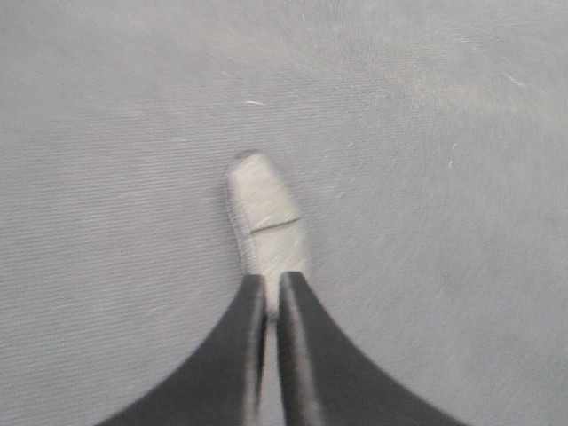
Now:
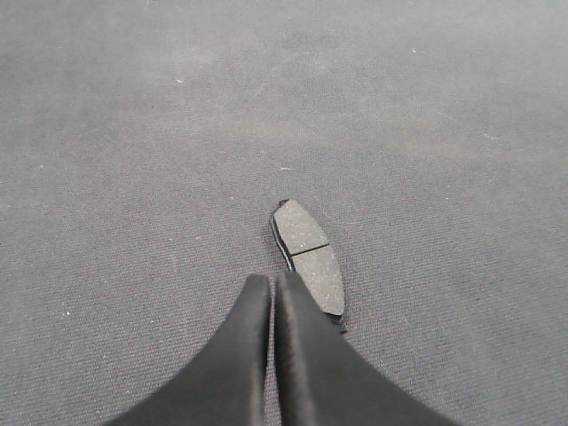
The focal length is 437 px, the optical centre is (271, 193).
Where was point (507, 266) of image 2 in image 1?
[504, 258]
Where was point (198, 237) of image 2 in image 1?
[130, 193]
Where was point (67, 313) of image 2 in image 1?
out of view
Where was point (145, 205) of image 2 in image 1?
[60, 139]
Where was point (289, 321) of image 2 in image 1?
on the gripper
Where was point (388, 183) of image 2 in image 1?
[382, 134]
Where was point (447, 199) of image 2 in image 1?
[451, 163]
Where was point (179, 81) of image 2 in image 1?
out of view
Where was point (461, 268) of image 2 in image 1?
[452, 257]
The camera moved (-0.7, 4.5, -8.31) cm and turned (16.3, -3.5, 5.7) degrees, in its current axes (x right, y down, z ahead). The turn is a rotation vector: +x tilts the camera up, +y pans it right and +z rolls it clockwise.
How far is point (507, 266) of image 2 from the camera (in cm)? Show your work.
Match in image 1: (504, 258)
Lens distortion: small
Without the rotation = (504, 258) rotated by (-16.3, 3.5, -5.7) degrees = (574, 371)
Shift in y = 371 − 266 = 105 px
Pixels from centre = 371 − 193 = 178 px
Depth = (focal length × move down − pixels from centre × move ahead) / shift = (437 × 4.5 − 178 × (-8.31)) / 105 = (1966.5 − (-1479.18)) / 105 = 3445.68 / 105 = 32.8 cm
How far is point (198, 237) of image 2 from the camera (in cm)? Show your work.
Match in image 1: (130, 193)
Lens distortion: small
Without the rotation = (130, 193) rotated by (-16.3, 3.5, -5.7) degrees = (160, 333)
Shift in y = 333 − 237 = 96 px
Pixels from centre = 333 − 193 = 140 px
Depth = (focal length × move down − pixels from centre × move ahead) / shift = (437 × 4.5 − 140 × (-8.31)) / 96 = (1966.5 − (-1163.4)) / 96 = 3129.9 / 96 = 32.6 cm
